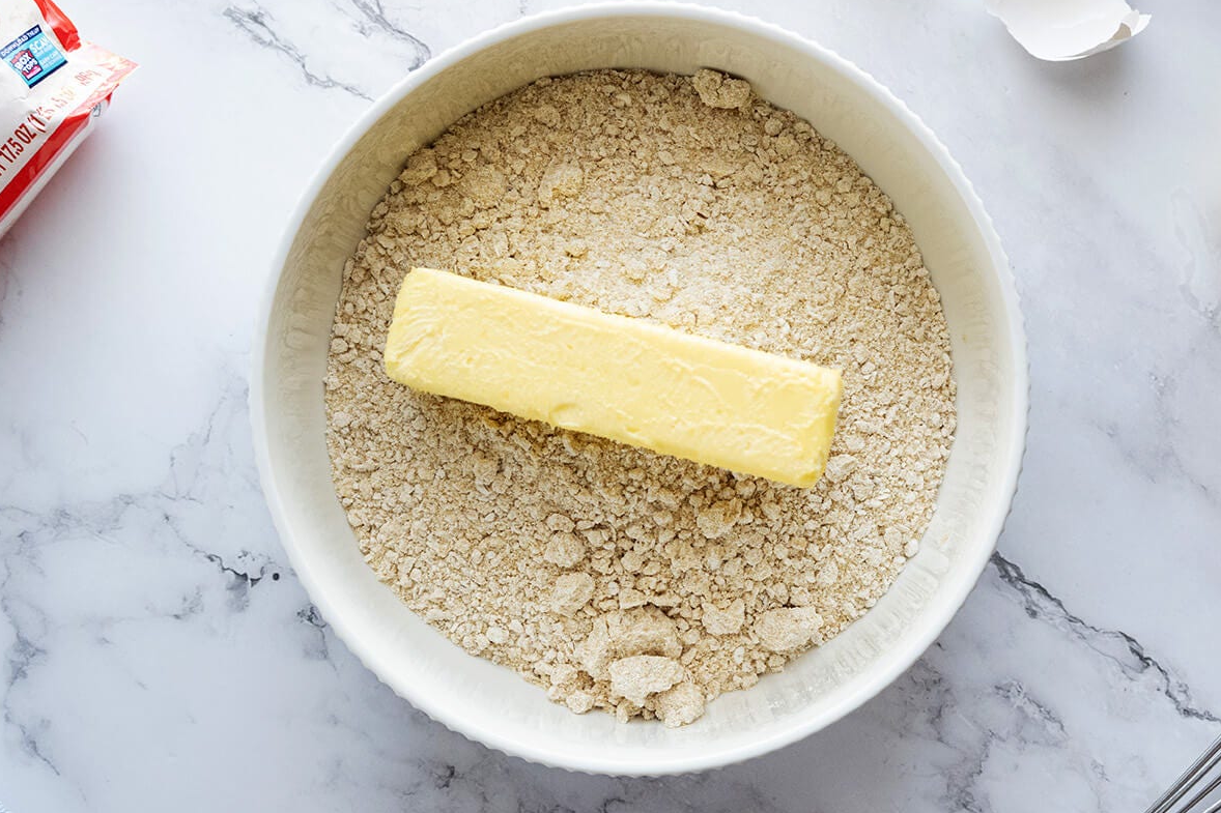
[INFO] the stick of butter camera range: 33.1 cm.
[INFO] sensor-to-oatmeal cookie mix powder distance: 35.6 cm.
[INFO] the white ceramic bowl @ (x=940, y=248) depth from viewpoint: 35.8 cm.
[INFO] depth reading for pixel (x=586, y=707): 35.5 cm.
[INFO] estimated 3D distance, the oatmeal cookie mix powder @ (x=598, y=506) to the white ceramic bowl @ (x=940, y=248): 11.7 cm.
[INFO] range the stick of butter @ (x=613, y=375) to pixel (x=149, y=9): 18.9 cm.
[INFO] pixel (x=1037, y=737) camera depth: 39.2 cm.
